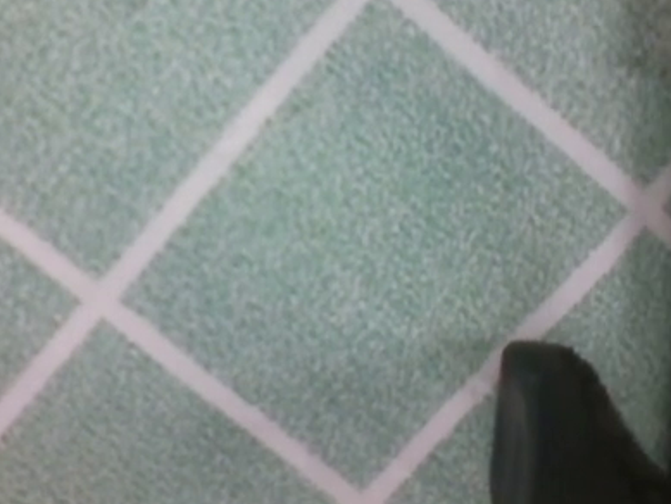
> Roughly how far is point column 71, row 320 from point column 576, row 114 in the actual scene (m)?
They're about 0.058 metres apart.
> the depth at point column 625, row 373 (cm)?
The depth is 11.7 centimetres.
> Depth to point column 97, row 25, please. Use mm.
Close to 105 millimetres.
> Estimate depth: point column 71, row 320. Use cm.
Roughly 11.2 centimetres from the viewpoint.
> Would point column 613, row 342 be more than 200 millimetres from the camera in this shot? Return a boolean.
false
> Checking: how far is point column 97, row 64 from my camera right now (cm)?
It's about 10.6 centimetres away.
